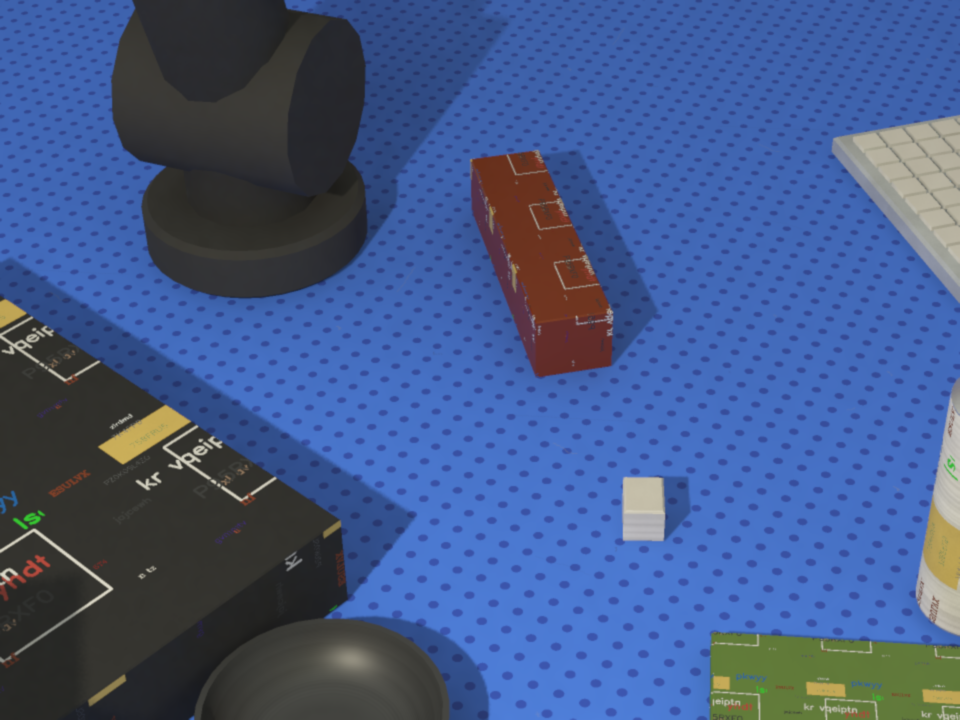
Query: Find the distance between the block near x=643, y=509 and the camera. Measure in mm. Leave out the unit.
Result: 925
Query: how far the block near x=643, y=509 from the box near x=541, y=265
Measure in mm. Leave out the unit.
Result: 194
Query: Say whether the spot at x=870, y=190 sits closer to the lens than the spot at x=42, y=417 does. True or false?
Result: false
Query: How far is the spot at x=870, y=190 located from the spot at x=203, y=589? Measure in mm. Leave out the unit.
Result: 550
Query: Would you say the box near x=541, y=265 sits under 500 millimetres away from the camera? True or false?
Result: false
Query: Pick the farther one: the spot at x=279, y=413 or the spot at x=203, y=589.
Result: spot at x=279, y=413
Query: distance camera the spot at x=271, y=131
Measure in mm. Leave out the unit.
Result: 1038
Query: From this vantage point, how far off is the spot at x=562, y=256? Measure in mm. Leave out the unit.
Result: 1068
